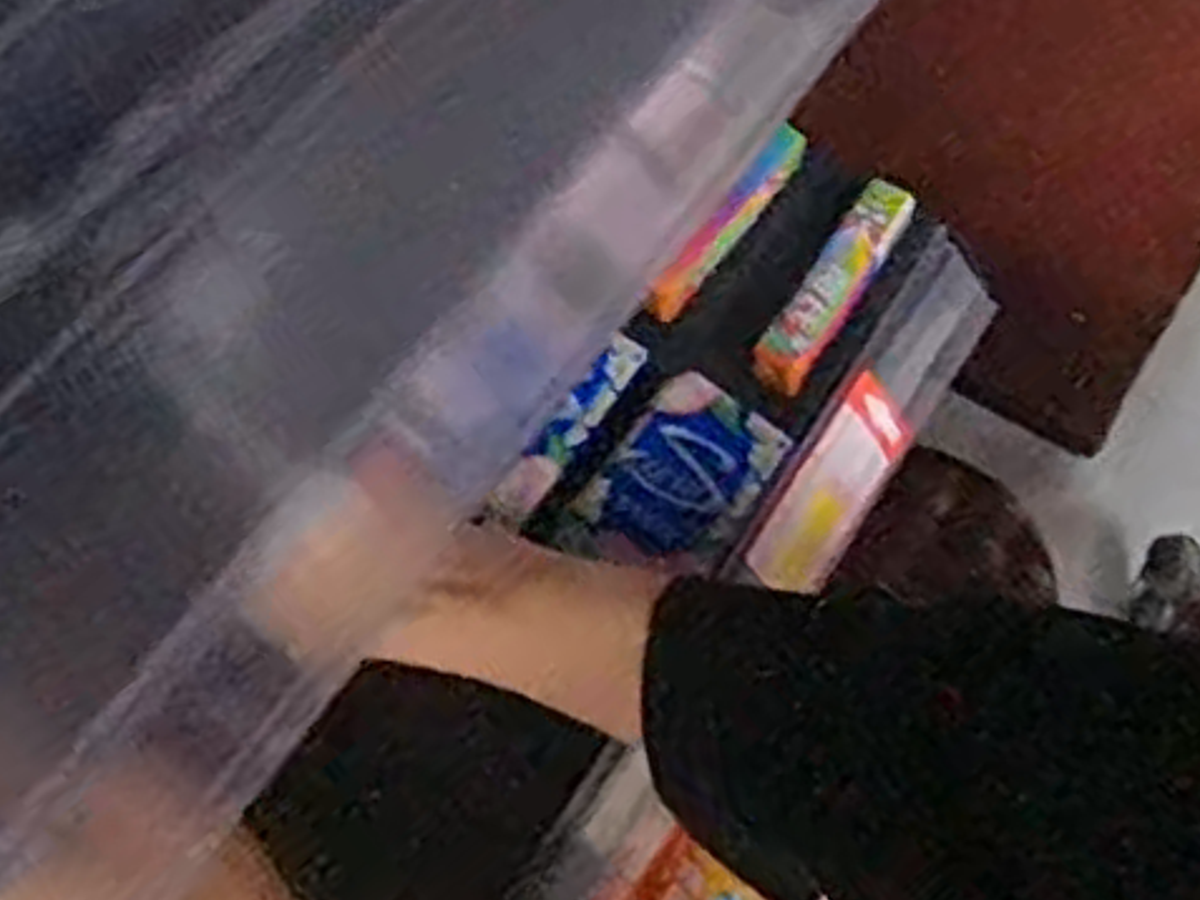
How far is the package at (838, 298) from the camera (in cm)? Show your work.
Edge pixels: (898, 186), (764, 388)
Physical span ≈ 9.2 cm
Span in pixels = √((898 − 764)² + (388 − 186)²) = 242 px
Focal length ≈ 1440 px
Distance = focal length × physical span ÷ span in pixels = 1440 × 9.2 ÷ 242 = 54.7 cm
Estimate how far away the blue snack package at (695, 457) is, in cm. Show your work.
Edge pixels: (722, 388), (600, 553)
Physical span ≈ 7.0 cm
Span in pixels = √((722 − 600)² + (553 − 388)²) = 205 px
Distance = focal length × physical span ÷ span in pixels = 1440 × 7.0 ÷ 205 = 49.2 cm
